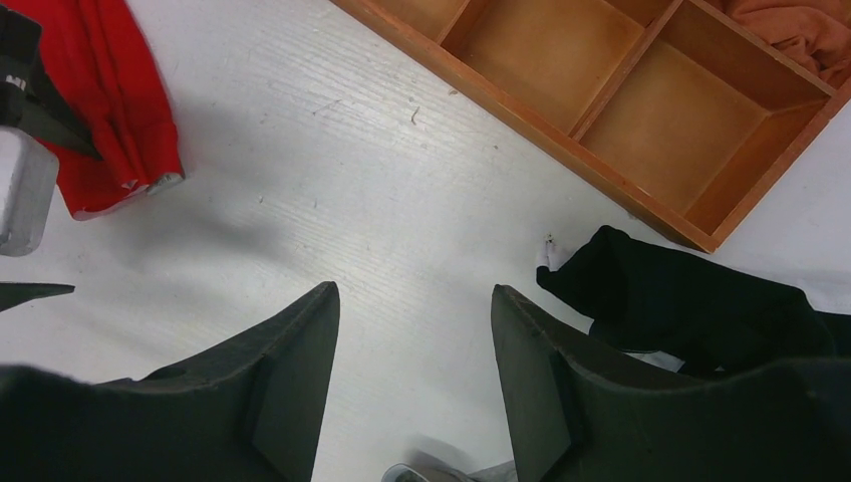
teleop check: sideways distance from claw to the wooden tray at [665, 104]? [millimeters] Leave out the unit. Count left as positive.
-144
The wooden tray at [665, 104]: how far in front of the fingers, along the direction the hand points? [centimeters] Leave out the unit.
13.8
